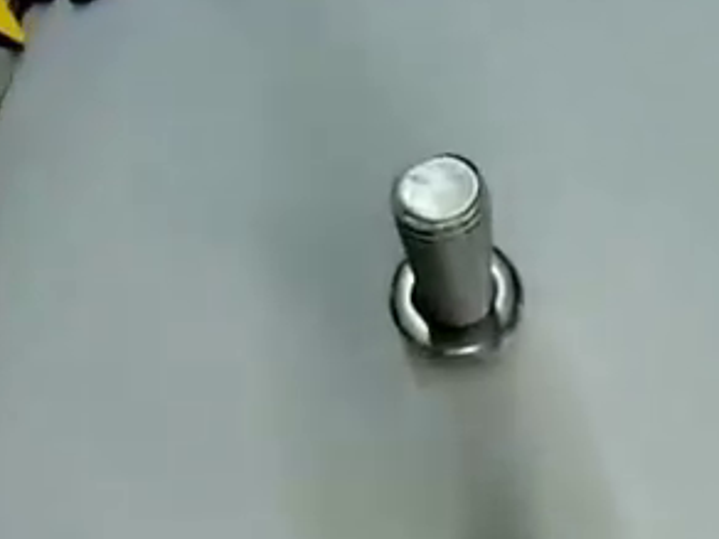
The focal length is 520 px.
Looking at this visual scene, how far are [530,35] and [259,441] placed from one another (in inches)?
7.57

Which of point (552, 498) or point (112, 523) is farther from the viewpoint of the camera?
point (112, 523)

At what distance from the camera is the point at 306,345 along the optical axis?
162 mm

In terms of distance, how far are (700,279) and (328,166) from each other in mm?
135

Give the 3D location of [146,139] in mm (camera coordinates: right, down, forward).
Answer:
(-104, -65, 233)

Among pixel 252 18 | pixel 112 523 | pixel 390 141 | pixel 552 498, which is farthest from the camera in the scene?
pixel 252 18

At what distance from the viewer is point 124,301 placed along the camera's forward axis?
7.54 inches

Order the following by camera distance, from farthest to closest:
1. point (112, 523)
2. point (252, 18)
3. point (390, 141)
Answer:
1. point (252, 18)
2. point (390, 141)
3. point (112, 523)

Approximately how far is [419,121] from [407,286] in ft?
0.258

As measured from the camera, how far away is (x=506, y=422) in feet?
0.445

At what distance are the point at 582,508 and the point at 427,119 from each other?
0.477ft

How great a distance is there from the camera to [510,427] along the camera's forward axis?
135mm

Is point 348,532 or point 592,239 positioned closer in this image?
point 348,532

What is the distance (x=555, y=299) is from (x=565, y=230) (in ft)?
0.082

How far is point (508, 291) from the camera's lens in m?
0.135

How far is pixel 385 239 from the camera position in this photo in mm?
172

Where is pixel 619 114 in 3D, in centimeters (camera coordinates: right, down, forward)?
(9.3, -6.3, 17.6)

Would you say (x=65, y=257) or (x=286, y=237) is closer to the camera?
(x=286, y=237)

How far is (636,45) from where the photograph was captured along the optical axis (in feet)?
0.633

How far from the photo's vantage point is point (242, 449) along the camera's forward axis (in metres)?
0.152

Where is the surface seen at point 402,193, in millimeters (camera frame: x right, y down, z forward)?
(8, -14, 98)

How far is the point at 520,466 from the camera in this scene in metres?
0.129
